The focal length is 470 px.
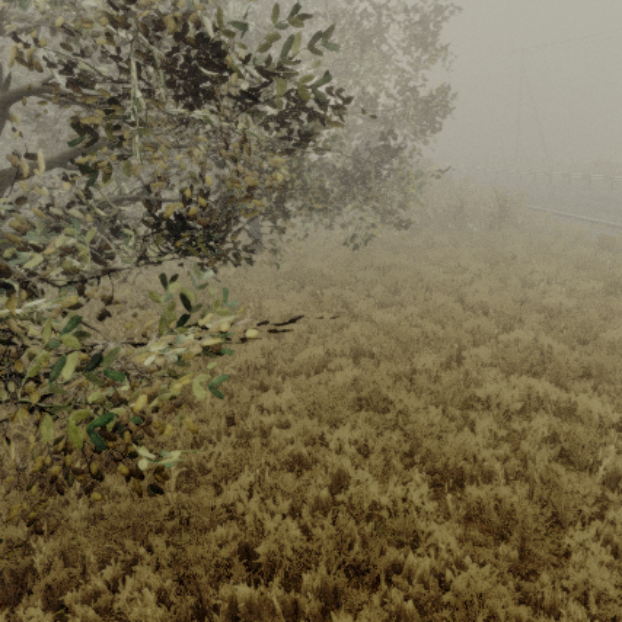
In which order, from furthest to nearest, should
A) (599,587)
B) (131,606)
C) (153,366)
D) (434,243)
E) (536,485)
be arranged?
(434,243) > (153,366) > (536,485) > (131,606) > (599,587)

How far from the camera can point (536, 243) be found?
16.2m

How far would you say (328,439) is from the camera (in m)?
6.41

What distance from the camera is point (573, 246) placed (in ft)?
50.2

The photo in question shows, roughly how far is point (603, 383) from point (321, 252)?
10647 mm

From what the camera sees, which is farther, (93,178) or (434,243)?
(434,243)

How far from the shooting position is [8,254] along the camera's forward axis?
5469mm

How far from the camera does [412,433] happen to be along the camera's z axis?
6.42m

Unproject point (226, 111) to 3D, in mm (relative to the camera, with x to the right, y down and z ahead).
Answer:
(-751, -1783, 3974)

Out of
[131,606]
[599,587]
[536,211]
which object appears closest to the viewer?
[599,587]

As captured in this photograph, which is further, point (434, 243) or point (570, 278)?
point (434, 243)

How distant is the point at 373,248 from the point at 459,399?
32.0 feet

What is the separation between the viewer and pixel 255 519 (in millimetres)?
5568

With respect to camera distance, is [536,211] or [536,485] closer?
[536,485]

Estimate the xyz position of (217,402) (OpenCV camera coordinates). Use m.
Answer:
(-1.41, 1.34, 7.31)

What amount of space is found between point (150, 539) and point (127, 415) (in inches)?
74.8

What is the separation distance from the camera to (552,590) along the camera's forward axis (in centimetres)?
444

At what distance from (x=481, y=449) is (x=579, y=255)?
33.7ft

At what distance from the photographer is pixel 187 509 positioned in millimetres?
5906

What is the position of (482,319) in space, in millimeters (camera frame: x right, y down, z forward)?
(3407, 130, 9242)

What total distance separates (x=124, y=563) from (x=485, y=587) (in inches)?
137

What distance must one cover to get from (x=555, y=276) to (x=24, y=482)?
41.3 feet

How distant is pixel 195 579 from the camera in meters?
4.64
